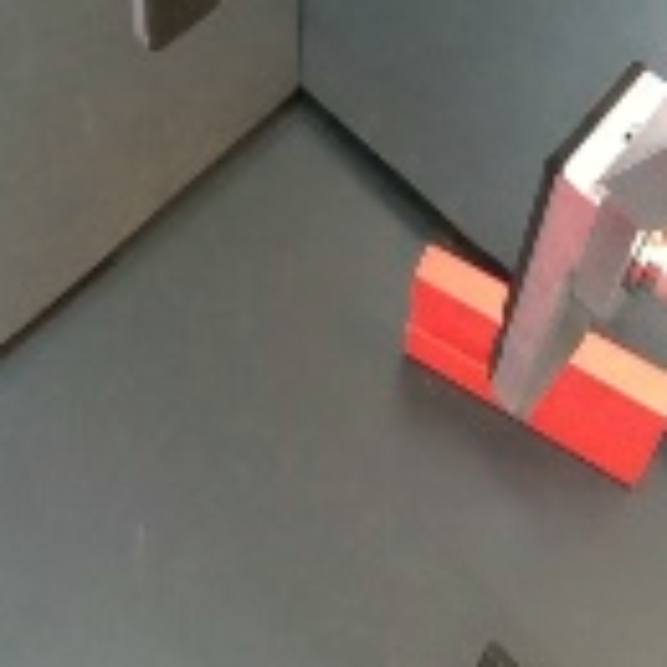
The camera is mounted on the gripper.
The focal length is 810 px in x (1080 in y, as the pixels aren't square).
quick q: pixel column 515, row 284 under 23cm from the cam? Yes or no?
yes
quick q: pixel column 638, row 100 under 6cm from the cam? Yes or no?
no
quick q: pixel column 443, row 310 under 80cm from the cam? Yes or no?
yes
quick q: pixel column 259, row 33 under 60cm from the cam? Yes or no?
yes
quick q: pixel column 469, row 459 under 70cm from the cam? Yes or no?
yes
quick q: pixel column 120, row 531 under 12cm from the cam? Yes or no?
no
